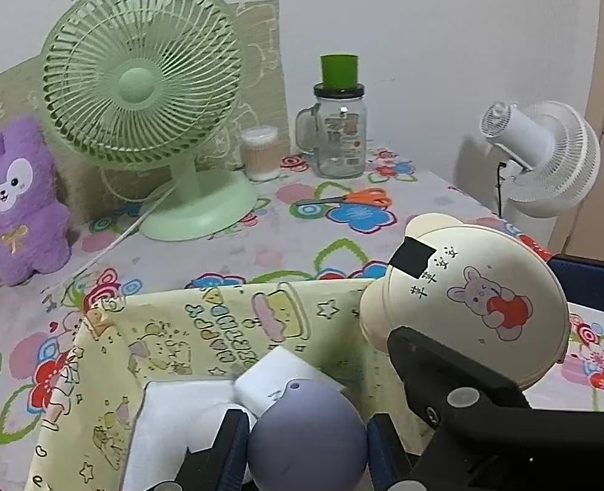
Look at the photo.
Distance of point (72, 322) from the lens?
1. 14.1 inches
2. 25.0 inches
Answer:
1.
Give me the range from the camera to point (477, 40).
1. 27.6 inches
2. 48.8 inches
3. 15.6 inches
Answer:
1.
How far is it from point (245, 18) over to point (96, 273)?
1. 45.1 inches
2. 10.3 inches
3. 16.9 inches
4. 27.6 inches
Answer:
3.
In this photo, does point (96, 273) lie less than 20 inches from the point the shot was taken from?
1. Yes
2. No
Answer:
1.
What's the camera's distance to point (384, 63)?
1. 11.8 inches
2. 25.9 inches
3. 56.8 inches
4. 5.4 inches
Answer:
2.
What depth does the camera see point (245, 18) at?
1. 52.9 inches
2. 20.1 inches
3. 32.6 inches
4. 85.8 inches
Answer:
2.
